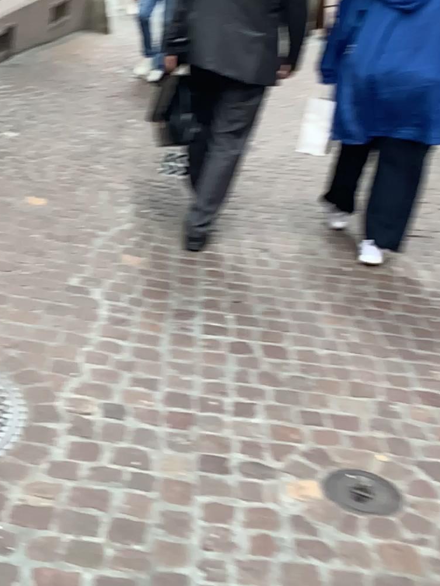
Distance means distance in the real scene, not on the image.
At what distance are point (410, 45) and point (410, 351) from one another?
131cm

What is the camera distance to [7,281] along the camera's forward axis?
132 inches

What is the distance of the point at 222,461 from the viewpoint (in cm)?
252

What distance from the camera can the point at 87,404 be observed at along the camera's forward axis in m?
2.67

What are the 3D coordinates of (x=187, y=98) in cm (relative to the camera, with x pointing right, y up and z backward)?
(-14, 82, -386)

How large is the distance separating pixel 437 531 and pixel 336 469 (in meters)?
0.32

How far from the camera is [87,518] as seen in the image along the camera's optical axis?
2.19 meters

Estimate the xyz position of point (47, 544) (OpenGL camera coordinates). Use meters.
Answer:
(-0.38, -0.54, -2.08)

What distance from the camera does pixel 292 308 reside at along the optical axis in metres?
3.59

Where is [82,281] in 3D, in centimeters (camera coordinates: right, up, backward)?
(-52, 4, -349)

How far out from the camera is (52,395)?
8.80ft

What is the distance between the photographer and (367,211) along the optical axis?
4212 millimetres

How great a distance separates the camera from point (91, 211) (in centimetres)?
426

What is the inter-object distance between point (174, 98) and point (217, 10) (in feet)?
1.37

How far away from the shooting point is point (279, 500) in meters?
2.39
